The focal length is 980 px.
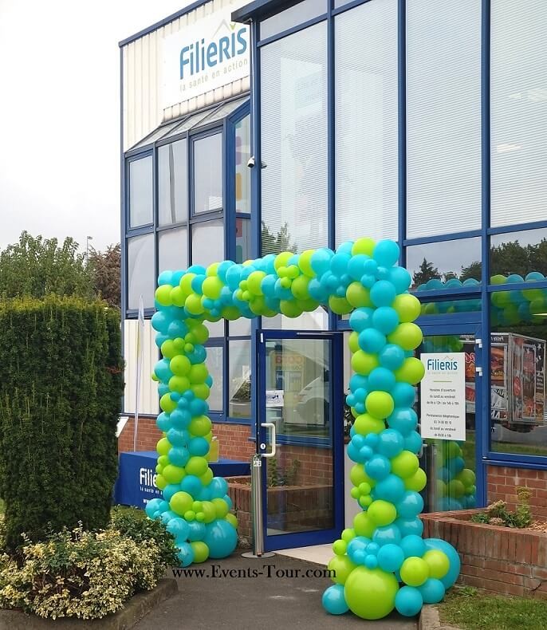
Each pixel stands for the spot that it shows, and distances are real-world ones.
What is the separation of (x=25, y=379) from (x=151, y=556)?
172 cm

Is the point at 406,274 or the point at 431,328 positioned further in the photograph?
the point at 431,328

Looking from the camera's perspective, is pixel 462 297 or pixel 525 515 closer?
pixel 525 515

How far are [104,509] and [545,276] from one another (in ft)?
13.3

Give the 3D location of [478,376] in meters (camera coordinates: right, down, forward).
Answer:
(1.79, 0.54, 8.48)

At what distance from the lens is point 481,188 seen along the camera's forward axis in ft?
28.4

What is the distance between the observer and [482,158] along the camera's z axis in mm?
8641

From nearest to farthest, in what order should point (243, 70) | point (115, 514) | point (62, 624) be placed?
1. point (62, 624)
2. point (115, 514)
3. point (243, 70)

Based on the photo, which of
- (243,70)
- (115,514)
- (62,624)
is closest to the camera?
(62,624)

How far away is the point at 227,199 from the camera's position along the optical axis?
1364 centimetres

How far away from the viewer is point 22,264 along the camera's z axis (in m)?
25.8

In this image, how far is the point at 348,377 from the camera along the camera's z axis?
10516mm

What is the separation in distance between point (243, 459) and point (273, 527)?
3727mm

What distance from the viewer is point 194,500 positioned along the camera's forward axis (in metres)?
9.11

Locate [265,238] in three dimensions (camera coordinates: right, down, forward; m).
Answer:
(-0.10, -0.88, 11.21)

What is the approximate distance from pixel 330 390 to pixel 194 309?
1747 millimetres

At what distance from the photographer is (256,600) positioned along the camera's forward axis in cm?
784

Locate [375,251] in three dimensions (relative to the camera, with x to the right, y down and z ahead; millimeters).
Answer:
(770, -480, 7383)

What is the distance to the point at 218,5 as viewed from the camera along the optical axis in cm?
1457

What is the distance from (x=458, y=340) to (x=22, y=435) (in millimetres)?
3885

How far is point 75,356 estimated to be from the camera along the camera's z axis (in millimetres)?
7531

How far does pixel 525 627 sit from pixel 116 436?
3471 millimetres

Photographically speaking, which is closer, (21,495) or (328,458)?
(21,495)
